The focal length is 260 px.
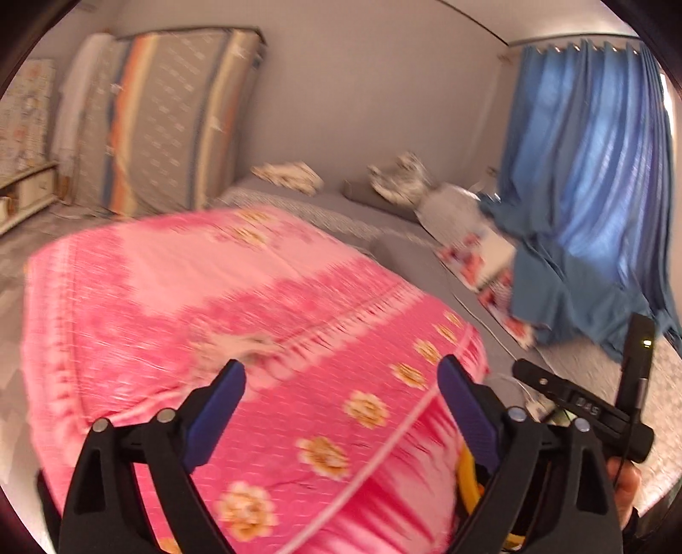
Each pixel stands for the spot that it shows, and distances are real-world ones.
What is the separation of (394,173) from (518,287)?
1.56 metres

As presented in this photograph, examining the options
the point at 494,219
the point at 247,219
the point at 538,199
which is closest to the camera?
the point at 247,219

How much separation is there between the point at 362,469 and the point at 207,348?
202 millimetres

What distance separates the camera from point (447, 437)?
27.6 cm

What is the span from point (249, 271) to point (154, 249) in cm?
20.2

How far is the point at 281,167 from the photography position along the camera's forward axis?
5.917 feet

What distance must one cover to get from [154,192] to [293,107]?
1391 millimetres

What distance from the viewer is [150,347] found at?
0.798ft

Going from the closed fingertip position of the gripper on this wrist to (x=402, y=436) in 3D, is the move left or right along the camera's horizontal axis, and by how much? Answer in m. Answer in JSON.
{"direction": "right", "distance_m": 0.067}

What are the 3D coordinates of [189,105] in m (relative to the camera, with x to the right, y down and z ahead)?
(-1.111, -1.357, 1.320)

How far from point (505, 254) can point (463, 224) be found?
58.9 centimetres

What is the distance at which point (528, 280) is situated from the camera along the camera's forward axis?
0.98m

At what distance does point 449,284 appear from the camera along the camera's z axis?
3.880 ft

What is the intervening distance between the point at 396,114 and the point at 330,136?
2.174 ft

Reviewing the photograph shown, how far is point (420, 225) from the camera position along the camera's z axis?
2280 mm

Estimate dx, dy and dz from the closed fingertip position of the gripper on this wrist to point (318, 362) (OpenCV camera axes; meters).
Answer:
(-0.029, 0.057, 0.194)

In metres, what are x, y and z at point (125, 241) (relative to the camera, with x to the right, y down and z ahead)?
(-0.437, -0.097, 0.389)

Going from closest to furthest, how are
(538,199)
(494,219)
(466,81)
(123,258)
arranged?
1. (123,258)
2. (538,199)
3. (494,219)
4. (466,81)

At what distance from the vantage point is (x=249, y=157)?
6.782 feet

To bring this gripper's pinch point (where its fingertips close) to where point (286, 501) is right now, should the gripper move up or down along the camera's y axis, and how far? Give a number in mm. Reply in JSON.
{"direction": "down", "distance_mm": 138}

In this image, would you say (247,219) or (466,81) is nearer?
(247,219)

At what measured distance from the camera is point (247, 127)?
1914mm

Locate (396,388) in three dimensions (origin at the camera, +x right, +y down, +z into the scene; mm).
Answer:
(69, 124, 309)

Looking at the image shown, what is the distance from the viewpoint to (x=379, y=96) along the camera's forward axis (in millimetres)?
1904

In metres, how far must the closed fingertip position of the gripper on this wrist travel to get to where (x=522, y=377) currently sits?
0.17

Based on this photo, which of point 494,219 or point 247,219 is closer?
point 247,219

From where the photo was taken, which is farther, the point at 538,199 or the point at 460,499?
the point at 538,199
